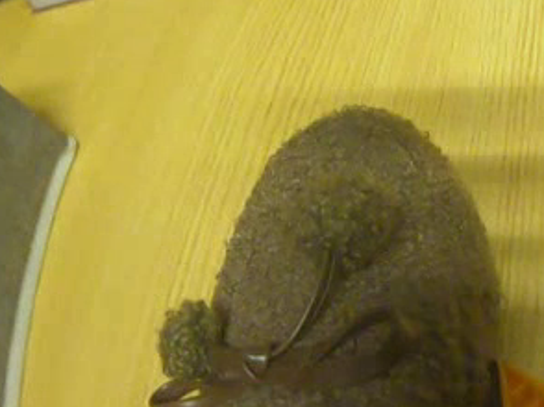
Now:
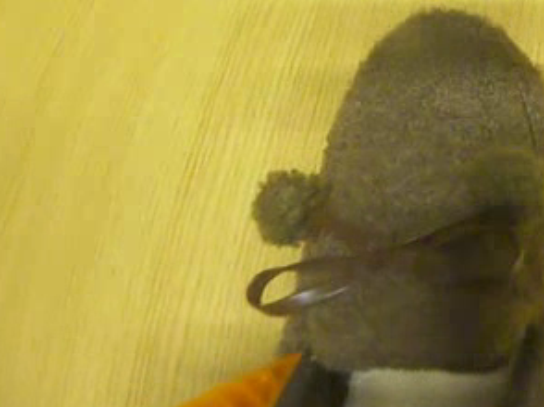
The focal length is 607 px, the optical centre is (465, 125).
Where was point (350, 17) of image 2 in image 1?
out of view
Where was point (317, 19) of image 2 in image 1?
out of view
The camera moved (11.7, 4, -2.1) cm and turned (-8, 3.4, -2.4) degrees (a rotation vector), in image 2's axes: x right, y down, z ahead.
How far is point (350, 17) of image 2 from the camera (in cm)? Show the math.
In image 1: out of view, so can't triangulate
Estimated depth ≈ 27.7 cm
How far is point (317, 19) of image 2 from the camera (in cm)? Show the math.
In image 1: out of view, so can't triangulate
Estimated depth ≈ 27.8 cm
